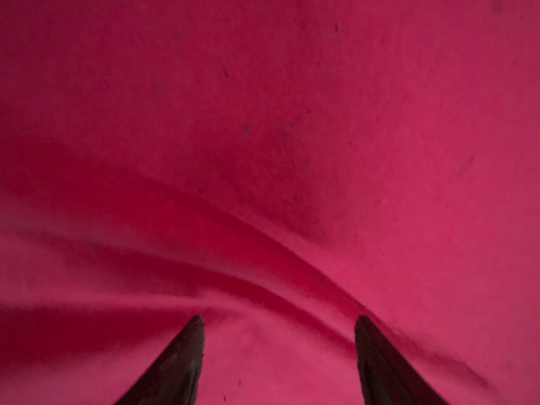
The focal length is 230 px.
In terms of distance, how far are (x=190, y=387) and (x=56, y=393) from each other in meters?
0.08

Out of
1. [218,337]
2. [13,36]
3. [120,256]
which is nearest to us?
[13,36]

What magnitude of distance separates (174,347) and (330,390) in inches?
5.25

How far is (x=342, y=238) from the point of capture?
129mm

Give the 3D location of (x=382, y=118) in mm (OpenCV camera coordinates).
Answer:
(55, -38, 112)

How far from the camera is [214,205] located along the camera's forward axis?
10.8 centimetres

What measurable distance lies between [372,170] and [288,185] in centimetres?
4.5

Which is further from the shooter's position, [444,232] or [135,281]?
[444,232]

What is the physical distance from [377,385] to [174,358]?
0.214 feet

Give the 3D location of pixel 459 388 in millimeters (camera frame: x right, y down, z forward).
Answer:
(155, 142, 187)

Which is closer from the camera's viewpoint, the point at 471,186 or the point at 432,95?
the point at 432,95

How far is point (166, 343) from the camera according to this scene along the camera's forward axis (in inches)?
4.78

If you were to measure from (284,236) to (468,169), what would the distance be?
112 millimetres

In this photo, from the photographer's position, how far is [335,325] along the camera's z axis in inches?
5.73

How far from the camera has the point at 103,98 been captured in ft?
0.29

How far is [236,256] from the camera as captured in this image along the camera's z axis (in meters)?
0.12

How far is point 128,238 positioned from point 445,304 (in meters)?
0.20

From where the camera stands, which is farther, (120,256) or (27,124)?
(120,256)

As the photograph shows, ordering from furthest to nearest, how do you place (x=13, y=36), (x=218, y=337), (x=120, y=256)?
(x=218, y=337) > (x=120, y=256) > (x=13, y=36)

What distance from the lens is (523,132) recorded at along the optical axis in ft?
0.43

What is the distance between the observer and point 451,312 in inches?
6.35

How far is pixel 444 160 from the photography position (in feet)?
0.41

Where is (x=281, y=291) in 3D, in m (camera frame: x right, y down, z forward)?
(0.006, 0.046, 0.130)
